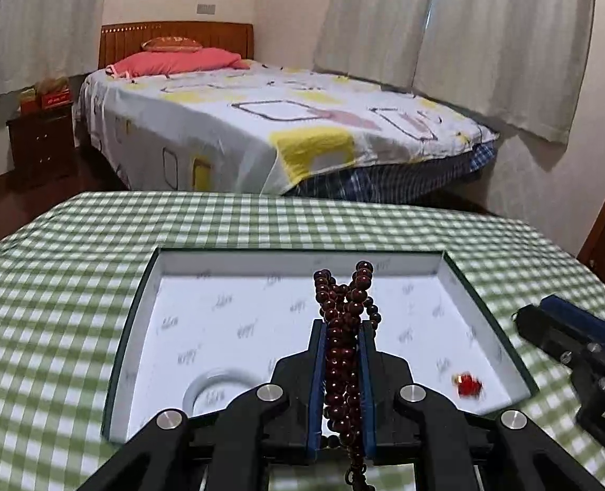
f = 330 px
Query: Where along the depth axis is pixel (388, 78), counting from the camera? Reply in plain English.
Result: From the lens, pixel (388, 78) is about 168.7 centimetres away.
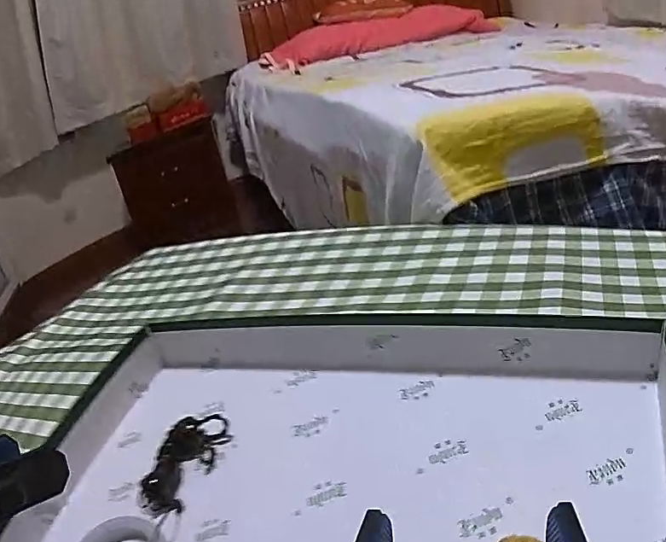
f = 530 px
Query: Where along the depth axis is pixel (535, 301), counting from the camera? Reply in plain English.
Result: From the lens, pixel (535, 301) is about 33.1 centimetres away.
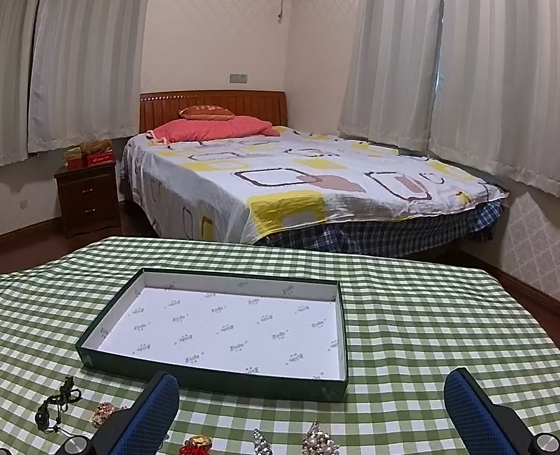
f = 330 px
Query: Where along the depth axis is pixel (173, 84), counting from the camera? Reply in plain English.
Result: From the lens, pixel (173, 84) is about 248.1 centimetres away.
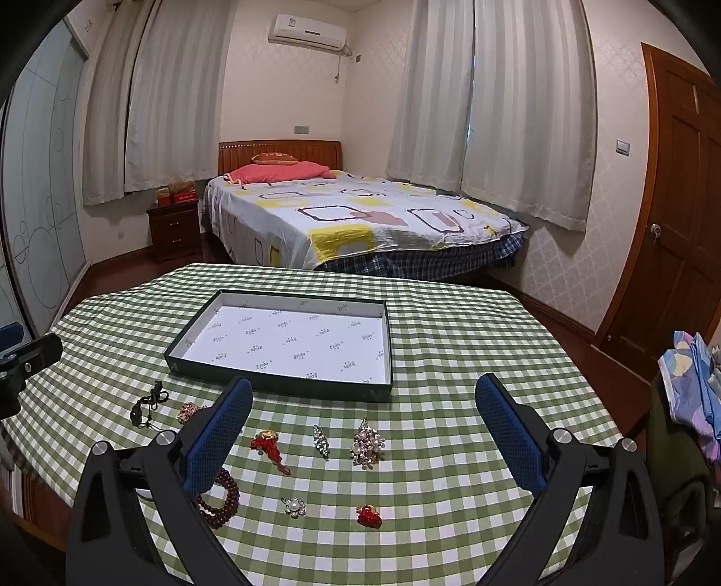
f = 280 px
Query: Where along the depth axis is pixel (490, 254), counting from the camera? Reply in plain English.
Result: From the lens, pixel (490, 254) is about 135.4 centimetres away.
